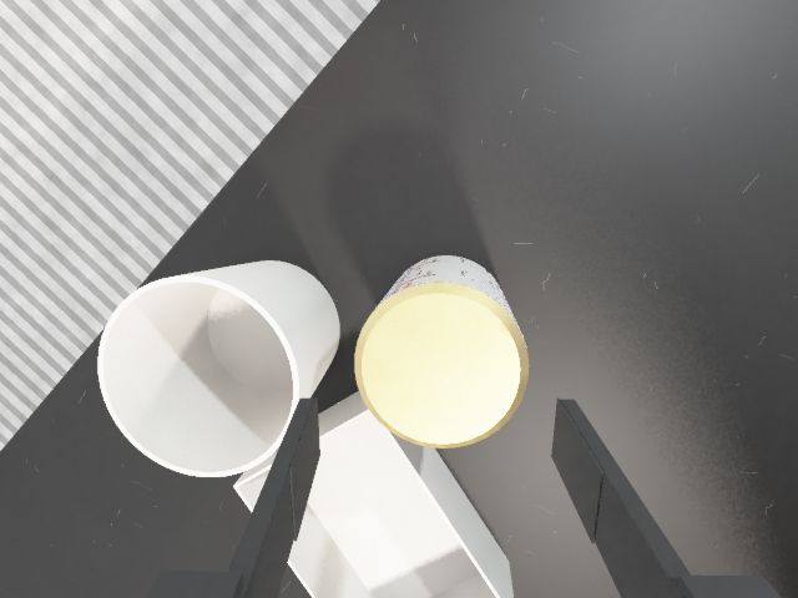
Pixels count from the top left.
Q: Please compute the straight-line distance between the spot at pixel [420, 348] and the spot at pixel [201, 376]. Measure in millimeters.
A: Roughly 168 mm.
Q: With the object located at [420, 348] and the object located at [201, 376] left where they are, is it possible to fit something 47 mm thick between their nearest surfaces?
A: Nope.
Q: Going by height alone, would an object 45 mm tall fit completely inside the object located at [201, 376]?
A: Yep.
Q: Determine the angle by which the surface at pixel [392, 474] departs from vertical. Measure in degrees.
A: Roughly 90 deg.
